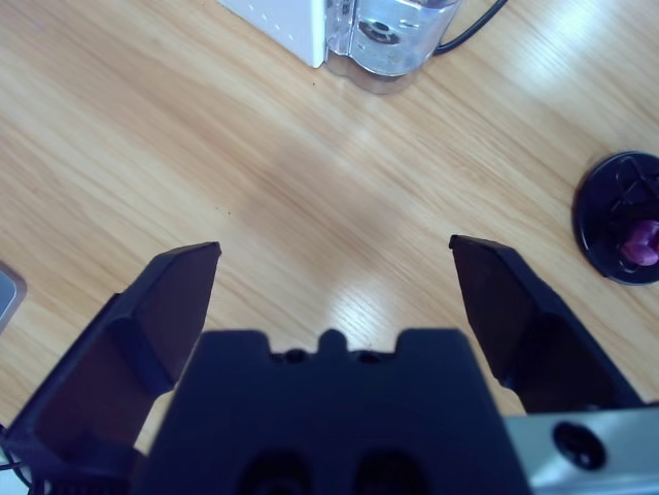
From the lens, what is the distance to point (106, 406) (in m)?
0.068

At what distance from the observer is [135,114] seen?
0.776 feet

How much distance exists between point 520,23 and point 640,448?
322mm

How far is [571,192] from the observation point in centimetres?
25.1

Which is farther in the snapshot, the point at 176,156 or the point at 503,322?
the point at 176,156

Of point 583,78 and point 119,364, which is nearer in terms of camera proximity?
point 119,364

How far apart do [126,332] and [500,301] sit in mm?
102

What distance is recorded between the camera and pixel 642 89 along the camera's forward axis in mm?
253

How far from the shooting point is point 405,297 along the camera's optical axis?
0.246 metres

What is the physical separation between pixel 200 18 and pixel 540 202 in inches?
12.23

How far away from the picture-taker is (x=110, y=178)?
23.6 cm

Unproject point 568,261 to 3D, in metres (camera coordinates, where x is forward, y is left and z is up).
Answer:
(0.252, -0.192, 0.000)

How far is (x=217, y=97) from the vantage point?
239 millimetres

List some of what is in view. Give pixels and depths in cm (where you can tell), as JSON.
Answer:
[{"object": "purple capsule", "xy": [638, 242], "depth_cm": 21.5}, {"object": "cable", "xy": [478, 26]}]

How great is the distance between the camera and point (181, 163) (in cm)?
23.8

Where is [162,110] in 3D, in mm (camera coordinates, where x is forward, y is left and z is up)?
(237, 137, 117)

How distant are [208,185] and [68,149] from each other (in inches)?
4.44
